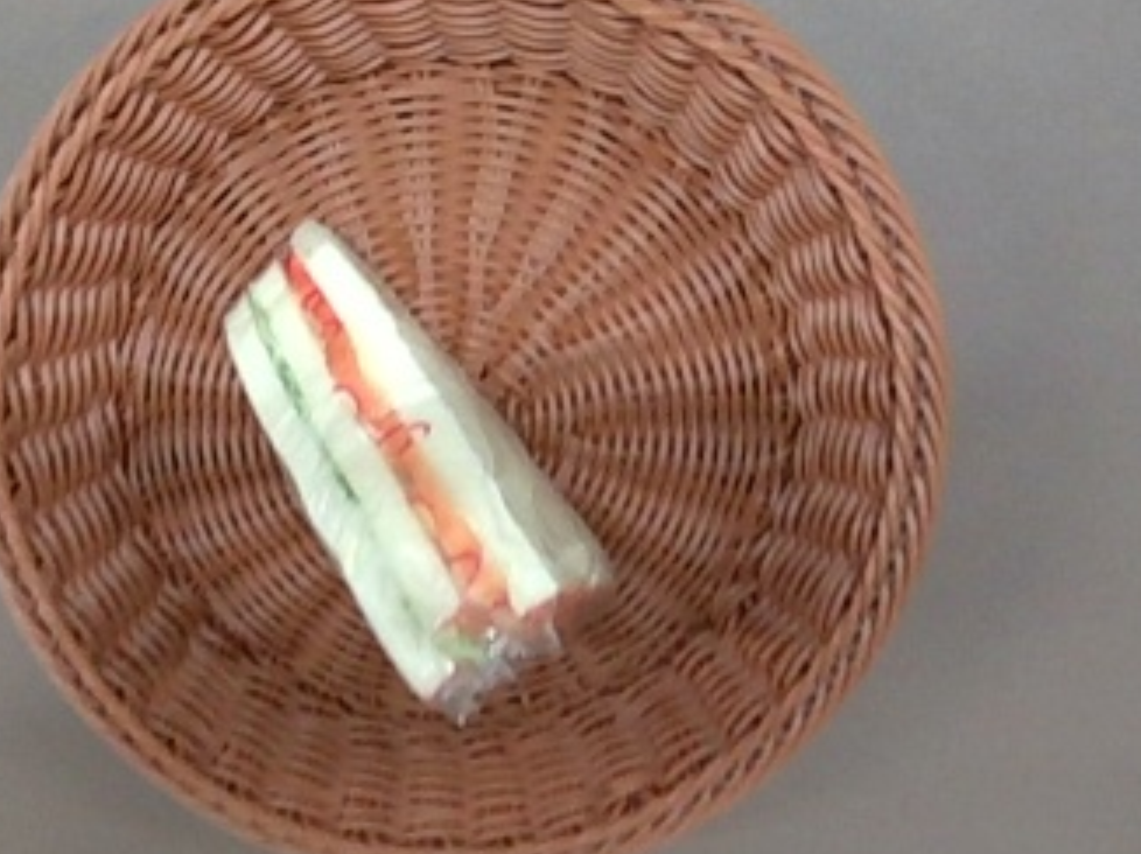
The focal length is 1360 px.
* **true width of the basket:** 28.7 centimetres
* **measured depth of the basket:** 42.2 centimetres
